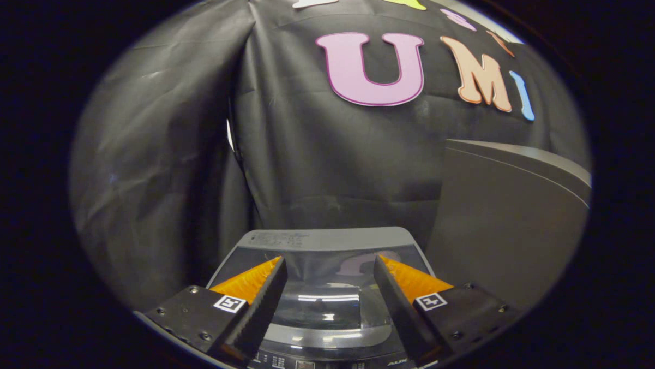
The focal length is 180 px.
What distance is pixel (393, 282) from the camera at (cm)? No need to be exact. Approximately 9 cm
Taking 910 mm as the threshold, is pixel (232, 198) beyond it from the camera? No
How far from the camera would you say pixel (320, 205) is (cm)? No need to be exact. Approximately 40 cm
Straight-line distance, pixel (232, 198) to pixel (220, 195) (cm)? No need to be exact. Approximately 3 cm
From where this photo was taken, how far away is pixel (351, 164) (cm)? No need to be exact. Approximately 38 cm
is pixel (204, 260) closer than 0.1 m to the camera No
